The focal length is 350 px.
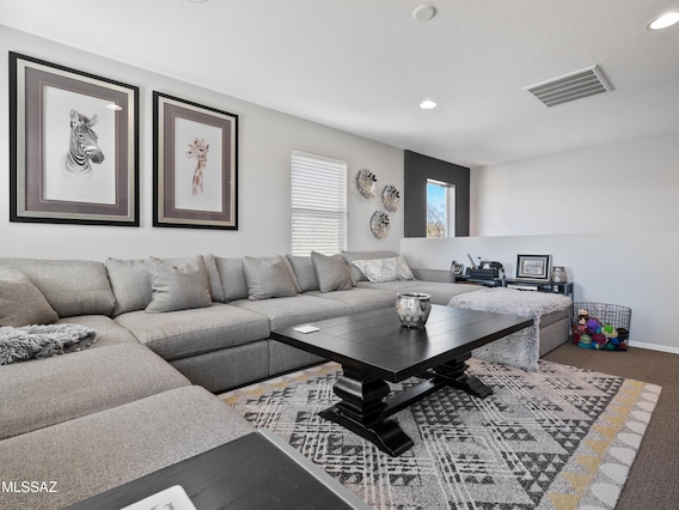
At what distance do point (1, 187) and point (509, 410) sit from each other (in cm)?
359

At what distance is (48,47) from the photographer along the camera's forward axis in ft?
8.34

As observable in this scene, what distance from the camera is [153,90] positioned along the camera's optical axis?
3023mm

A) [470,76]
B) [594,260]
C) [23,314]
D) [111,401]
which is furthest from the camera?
[594,260]

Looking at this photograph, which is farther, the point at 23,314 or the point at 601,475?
the point at 23,314

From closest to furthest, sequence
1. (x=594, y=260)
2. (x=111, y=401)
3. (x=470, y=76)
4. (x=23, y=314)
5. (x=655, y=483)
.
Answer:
(x=111, y=401) < (x=655, y=483) < (x=23, y=314) < (x=470, y=76) < (x=594, y=260)

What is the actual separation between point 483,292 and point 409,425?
1.98 m

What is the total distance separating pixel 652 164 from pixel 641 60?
2.55 meters

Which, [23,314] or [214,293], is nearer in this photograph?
[23,314]

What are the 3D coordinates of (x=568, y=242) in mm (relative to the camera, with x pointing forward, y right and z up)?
(4028, 2584, 142)

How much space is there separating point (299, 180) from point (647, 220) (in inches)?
180

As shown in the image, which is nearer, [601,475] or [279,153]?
[601,475]

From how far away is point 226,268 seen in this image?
3123 mm

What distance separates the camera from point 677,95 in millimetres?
3386

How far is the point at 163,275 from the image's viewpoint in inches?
102

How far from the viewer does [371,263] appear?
436 cm

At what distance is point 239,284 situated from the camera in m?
3.12

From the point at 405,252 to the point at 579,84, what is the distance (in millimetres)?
2873

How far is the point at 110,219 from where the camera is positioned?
283 centimetres

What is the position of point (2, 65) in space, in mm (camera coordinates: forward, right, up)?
(2377, -2275, 1280)

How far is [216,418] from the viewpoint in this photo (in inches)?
41.5

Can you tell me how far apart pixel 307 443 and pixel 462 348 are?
89 cm

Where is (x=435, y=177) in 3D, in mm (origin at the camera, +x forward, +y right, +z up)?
(5922, 1599, 1286)
